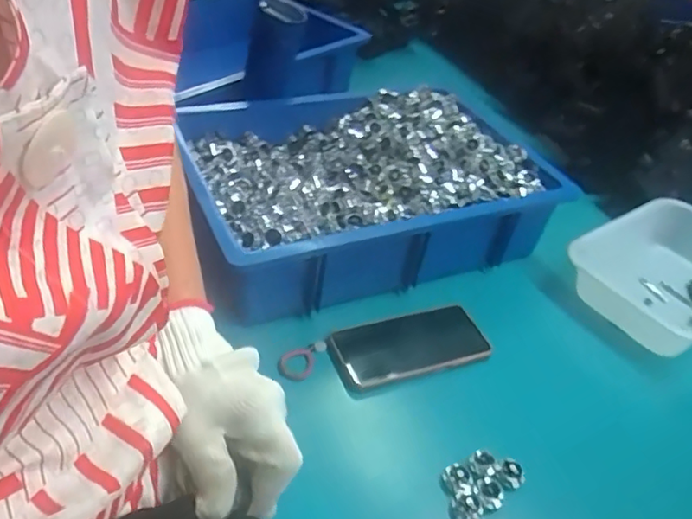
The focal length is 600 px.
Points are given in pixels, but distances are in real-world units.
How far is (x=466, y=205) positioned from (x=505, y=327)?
0.22m

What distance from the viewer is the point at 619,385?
0.77m

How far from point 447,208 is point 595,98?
481mm

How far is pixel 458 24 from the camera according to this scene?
147.2 centimetres

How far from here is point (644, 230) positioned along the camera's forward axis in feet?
2.96

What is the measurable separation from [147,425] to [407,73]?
119.4 centimetres

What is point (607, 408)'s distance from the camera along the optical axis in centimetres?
78.7

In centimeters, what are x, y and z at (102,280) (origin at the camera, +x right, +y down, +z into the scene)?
(-10.2, 0.9, 25.2)

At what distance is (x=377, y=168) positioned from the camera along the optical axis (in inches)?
32.63

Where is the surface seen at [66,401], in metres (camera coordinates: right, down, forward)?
(-0.146, 0.074, 0.313)

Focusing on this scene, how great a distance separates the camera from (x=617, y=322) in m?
0.76

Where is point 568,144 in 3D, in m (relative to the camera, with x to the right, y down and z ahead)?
(0.382, -0.197, 1.044)

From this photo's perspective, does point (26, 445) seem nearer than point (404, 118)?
Yes

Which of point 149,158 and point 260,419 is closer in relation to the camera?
point 149,158

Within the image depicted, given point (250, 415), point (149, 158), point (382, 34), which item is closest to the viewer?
point (149, 158)

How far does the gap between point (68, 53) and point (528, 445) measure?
80.7 centimetres

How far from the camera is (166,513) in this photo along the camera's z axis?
1.142 feet

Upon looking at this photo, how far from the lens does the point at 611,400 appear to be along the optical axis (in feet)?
2.56

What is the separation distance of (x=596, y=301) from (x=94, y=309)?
67.6 cm

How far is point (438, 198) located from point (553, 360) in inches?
11.09

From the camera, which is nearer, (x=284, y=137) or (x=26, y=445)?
(x=26, y=445)

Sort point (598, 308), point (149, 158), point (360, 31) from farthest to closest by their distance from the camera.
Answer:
point (360, 31)
point (598, 308)
point (149, 158)

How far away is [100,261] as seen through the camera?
0.25 meters
